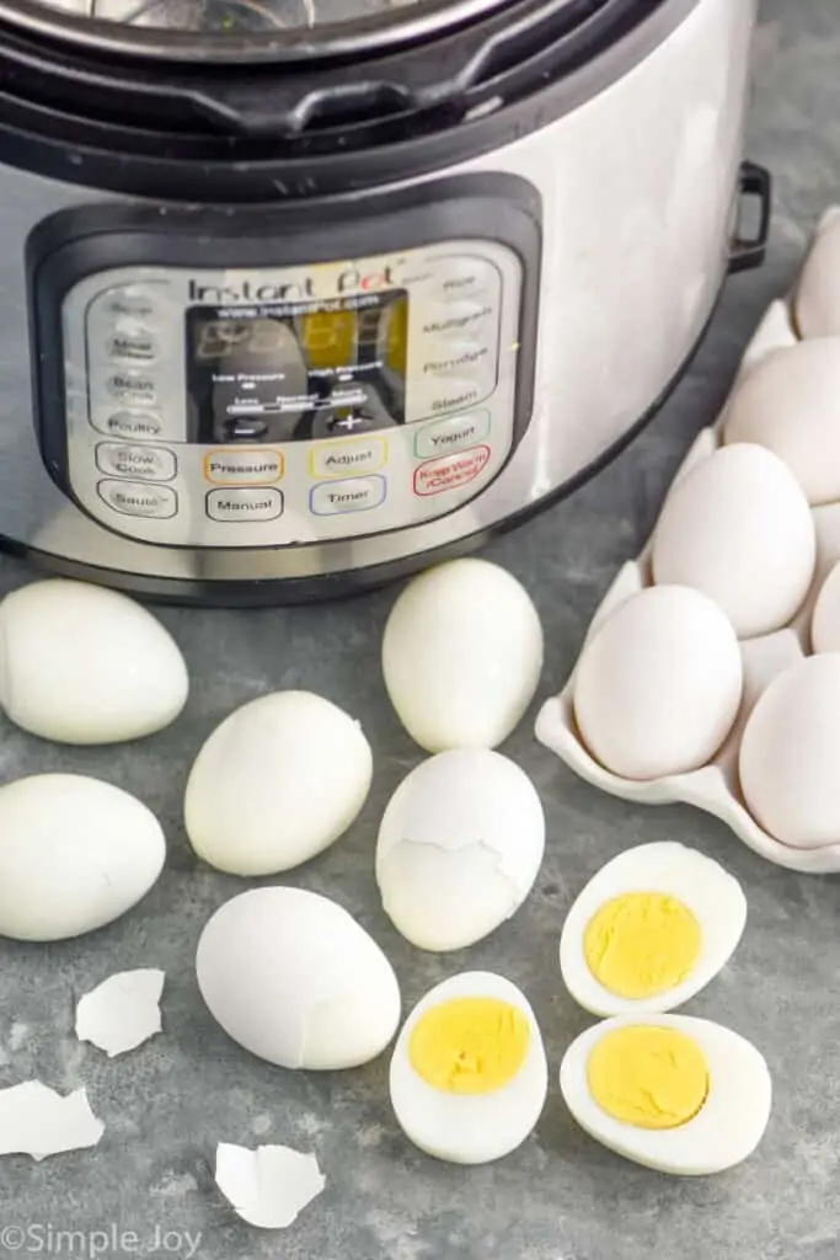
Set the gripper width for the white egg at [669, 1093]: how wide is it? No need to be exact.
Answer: approximately 4 cm
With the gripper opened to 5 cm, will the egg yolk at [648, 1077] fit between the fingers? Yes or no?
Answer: yes
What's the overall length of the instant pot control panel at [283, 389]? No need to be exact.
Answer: approximately 14 cm
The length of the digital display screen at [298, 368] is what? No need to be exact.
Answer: approximately 6 cm
